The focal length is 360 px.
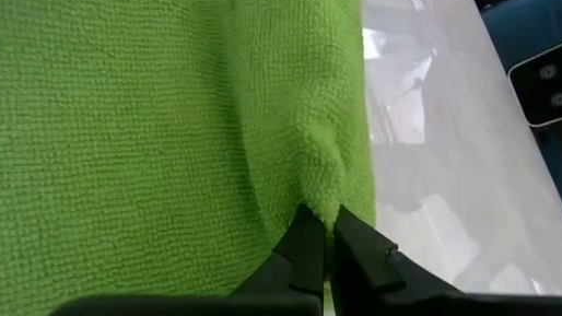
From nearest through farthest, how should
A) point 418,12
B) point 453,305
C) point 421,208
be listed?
point 453,305
point 421,208
point 418,12

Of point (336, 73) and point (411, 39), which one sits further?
point (411, 39)

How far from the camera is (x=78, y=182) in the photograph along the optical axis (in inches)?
3.95

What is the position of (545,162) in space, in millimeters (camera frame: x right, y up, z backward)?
(171, -3, -222)

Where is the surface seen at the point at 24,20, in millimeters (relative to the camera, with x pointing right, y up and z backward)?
(-75, 40, -106)

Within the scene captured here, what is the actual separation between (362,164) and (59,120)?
90 mm

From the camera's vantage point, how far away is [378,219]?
0.15 metres

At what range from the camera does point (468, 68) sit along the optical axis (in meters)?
0.21

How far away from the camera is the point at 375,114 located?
0.537ft

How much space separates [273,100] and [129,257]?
0.06m

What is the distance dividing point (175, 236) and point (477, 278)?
5.57 inches

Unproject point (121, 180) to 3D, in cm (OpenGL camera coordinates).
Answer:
(-4.7, -0.7, -10.5)

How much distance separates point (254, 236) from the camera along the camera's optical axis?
11.8 centimetres

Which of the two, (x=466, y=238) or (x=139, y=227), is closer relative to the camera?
(x=139, y=227)

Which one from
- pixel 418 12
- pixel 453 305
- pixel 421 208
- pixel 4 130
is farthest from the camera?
pixel 418 12

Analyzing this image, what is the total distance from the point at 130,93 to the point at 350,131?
7.0 centimetres

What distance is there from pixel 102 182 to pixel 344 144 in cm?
7.2

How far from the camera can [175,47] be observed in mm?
125

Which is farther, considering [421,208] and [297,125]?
[421,208]

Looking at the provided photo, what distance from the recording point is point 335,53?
0.11m

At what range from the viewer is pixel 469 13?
22.9 cm

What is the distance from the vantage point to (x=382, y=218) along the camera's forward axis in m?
0.15

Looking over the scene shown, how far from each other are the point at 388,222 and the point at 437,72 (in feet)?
0.32
